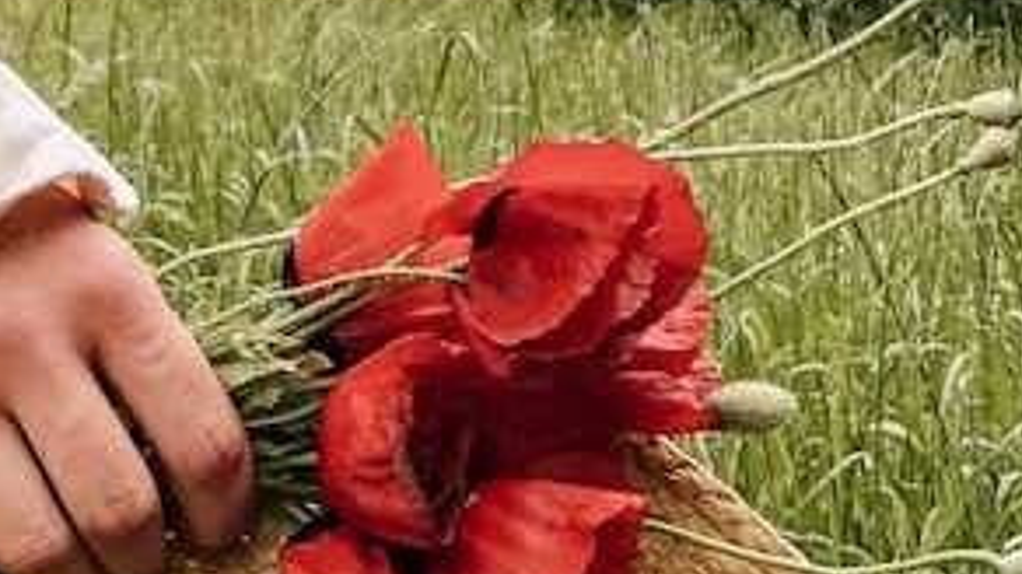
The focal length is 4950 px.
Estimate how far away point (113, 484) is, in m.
1.170
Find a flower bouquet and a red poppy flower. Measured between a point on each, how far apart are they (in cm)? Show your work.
Flower bouquet: pixel (358, 439), depth ≈ 116.7 cm
Red poppy flower: pixel (579, 250), depth ≈ 117.3 cm
Gap across the image ≈ 6.9 cm
Depth gap = 117.3 - 116.7 = 0.6 cm
Total distance = √(gap across the image² + depth gap²) = √(6.9² + 0.6²) = 6.9 cm
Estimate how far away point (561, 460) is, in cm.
119.2
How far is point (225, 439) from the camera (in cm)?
118.5
